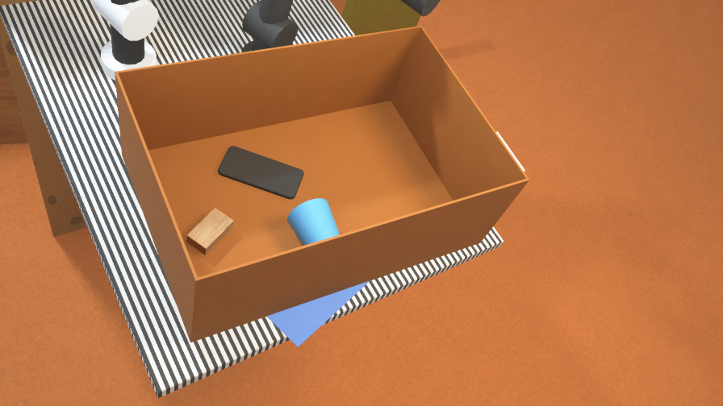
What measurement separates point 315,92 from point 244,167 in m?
0.216

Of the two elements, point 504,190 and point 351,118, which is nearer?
point 504,190

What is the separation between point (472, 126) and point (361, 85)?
0.274 m

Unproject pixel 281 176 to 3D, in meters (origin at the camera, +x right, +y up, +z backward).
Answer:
(-0.158, 0.051, -1.262)

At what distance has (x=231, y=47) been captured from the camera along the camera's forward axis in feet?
4.733

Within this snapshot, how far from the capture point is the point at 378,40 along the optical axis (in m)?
1.271

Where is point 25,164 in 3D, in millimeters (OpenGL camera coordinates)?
(-1152, 131, -2205)

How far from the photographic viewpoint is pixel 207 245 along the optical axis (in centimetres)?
112.1

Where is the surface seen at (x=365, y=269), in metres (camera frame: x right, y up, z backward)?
(0.008, -0.117, -1.132)

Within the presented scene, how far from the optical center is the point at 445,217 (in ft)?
3.592

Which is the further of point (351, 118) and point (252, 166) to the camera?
point (351, 118)

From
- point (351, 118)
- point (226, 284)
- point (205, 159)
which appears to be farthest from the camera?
point (351, 118)

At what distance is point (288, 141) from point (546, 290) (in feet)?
4.875

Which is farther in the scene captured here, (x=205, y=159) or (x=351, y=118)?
(x=351, y=118)

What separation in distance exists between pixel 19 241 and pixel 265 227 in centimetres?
124.6

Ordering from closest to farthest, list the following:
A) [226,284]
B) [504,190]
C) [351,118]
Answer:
[226,284] < [504,190] < [351,118]

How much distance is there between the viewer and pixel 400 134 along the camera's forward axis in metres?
1.418

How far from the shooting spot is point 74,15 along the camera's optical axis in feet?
4.530

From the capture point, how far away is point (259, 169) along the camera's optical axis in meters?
1.259

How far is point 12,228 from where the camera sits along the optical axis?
2066 mm

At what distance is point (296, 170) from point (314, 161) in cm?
5.1

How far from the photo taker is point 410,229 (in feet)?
3.516

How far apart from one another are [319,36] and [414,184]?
45.8cm
